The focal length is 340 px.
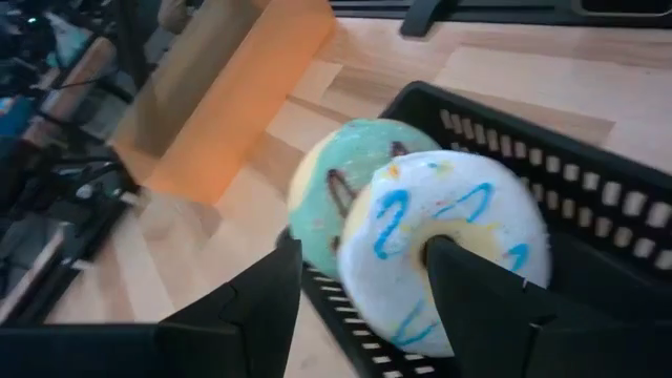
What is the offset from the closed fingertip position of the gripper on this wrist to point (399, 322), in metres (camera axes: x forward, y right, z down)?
(0.014, 0.012, 0.029)

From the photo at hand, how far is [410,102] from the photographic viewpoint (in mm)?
173

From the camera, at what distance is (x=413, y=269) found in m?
0.122

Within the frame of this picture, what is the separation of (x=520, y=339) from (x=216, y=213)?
1.003 feet

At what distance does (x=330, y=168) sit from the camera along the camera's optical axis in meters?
0.148

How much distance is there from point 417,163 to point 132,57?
42.8cm

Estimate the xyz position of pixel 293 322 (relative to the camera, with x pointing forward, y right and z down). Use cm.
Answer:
(9.3, -1.2, 3.6)

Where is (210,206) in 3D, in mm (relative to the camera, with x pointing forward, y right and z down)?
(340, -128, 14)

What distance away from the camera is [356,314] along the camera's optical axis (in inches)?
5.93

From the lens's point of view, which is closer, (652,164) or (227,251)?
(652,164)

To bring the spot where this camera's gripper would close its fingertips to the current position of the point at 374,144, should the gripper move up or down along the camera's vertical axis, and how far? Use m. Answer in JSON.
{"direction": "up", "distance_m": 0.040}

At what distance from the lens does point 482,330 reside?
0.246ft

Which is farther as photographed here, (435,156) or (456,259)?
(435,156)

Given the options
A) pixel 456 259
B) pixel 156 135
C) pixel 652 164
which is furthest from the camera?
pixel 156 135

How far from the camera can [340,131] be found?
0.158 meters

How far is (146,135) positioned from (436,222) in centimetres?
41.7

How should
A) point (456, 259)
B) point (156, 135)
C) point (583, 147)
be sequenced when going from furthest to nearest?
point (156, 135) → point (583, 147) → point (456, 259)

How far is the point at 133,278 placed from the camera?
0.366 meters

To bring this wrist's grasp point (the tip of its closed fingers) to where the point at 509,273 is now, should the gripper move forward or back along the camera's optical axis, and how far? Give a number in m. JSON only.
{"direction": "back", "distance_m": 0.030}

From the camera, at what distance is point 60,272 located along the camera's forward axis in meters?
0.461

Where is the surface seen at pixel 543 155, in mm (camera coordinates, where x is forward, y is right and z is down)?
(129, 78, -14)

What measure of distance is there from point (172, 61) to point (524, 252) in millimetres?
449

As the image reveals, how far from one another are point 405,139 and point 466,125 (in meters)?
0.032

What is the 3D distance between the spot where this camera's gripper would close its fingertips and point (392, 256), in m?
0.016

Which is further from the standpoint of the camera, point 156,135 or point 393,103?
point 156,135

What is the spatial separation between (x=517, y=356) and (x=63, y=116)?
187.7 centimetres

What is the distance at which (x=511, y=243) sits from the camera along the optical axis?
0.118m
